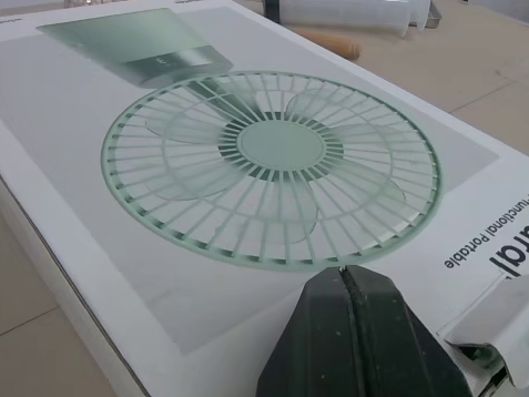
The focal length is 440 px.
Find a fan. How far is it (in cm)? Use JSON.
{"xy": [263, 170], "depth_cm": 13.4}
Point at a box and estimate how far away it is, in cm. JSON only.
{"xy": [190, 159], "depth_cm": 13.4}
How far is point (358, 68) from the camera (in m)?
0.197
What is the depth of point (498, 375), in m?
0.101
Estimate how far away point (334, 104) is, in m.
0.170
